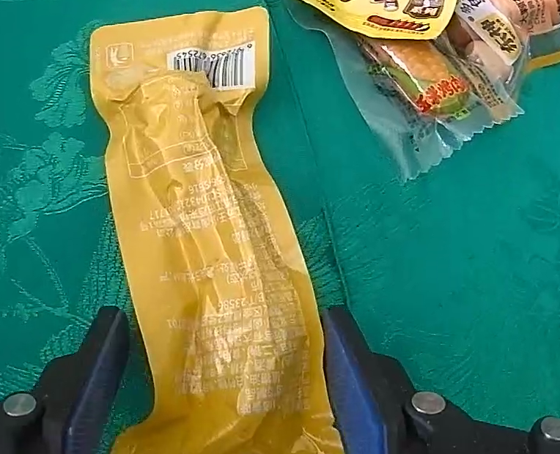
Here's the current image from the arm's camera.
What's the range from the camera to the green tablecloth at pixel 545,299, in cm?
About 15.0 cm.
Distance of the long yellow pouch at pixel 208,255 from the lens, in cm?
About 11.9 cm.
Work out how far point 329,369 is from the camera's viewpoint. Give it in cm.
About 10.7 cm.
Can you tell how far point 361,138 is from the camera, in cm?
About 16.3 cm.
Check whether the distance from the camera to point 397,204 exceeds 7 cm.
Yes.
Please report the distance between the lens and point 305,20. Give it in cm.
About 18.1 cm.
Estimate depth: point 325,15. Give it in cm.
About 18.2 cm.
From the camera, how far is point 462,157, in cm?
About 16.6 cm.
